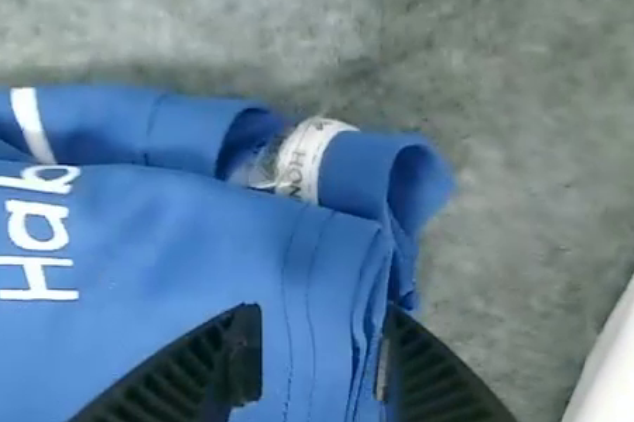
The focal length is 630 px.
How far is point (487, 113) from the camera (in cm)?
17.1
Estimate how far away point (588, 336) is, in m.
0.193
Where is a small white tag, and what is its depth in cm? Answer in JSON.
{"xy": [300, 156], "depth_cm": 14.9}
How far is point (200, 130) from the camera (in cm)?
14.4
